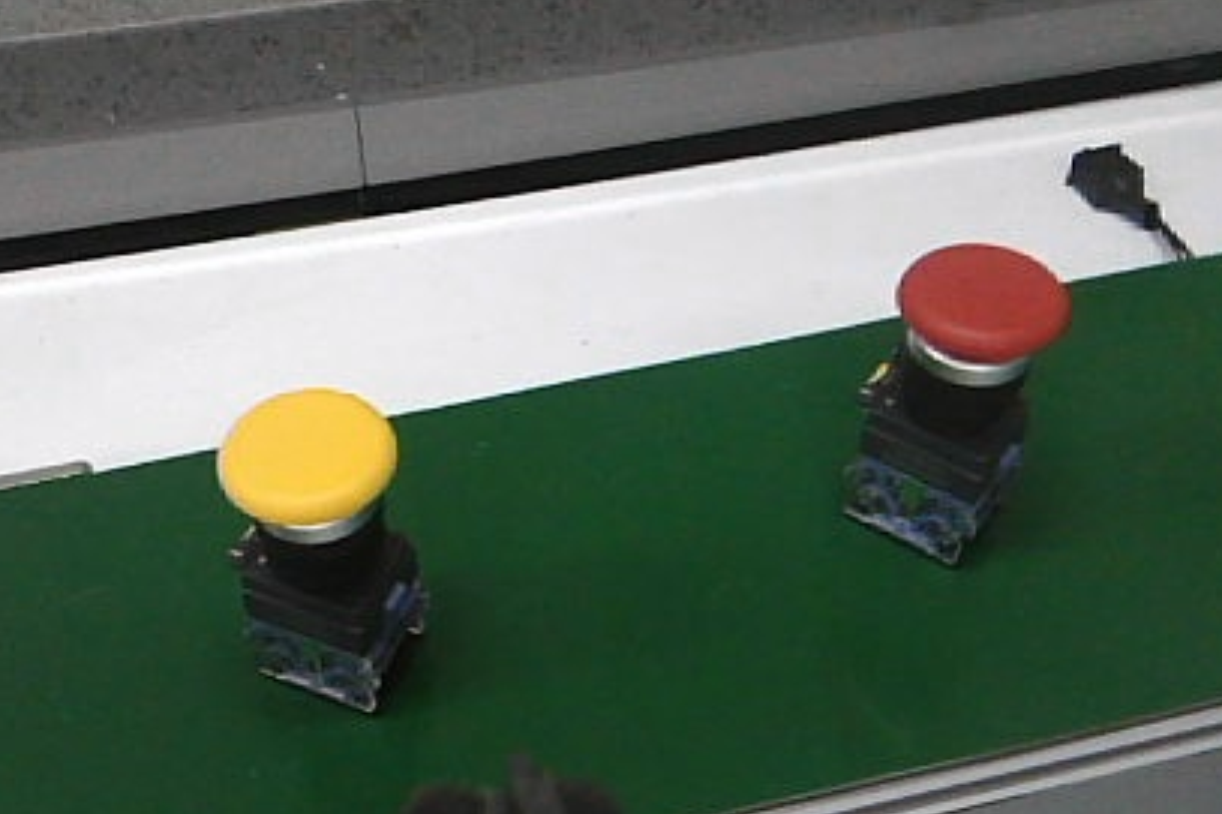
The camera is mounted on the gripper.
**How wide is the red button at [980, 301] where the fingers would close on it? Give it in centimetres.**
Approximately 3.8 cm.

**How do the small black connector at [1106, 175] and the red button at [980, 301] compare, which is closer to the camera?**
The red button.

